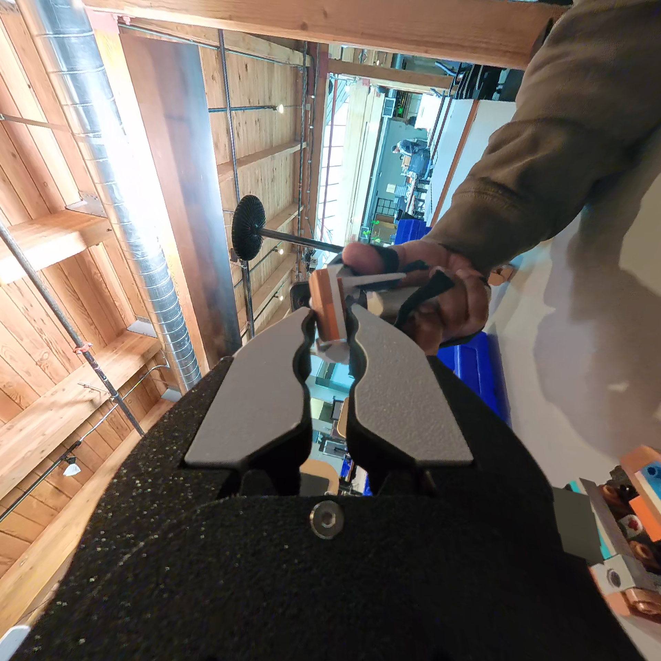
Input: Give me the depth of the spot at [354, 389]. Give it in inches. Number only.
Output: 3.2
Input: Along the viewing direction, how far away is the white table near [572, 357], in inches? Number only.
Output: 9.2
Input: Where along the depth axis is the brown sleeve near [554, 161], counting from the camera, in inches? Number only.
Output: 8.7
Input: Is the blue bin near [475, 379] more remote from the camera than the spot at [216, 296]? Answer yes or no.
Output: No.
